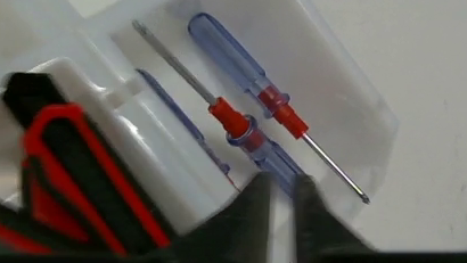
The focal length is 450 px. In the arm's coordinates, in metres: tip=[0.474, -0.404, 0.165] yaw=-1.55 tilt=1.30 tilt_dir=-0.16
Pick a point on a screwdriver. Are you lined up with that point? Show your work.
Screwdriver: pixel (209, 33)
Spot straight below the gripper: (162, 234)
Offset right in the picture ≈ 0.009 m
Offset up in the picture ≈ 0.125 m
Picture right, in the arm's axes = (cos(yaw), sin(yaw)) = (cos(-1.55), sin(-1.55)) = (0.021, -1.000)
Picture up, in the arm's axes = (-sin(yaw), cos(yaw)) = (1.000, 0.021)
Move = offset right · picture right + offset up · picture up = 0.009 · (0.021, -1.000) + 0.125 · (1.000, 0.021) = (0.125, -0.006) m
New position = tip + move = (0.474, -0.404) + (0.125, -0.006) = (0.599, -0.410) m
Length of the move = √(0.125² + (-0.006)²) = 0.125 m
Lined up (within 0.02 m)? 0.125 ≥ 0.02, so no
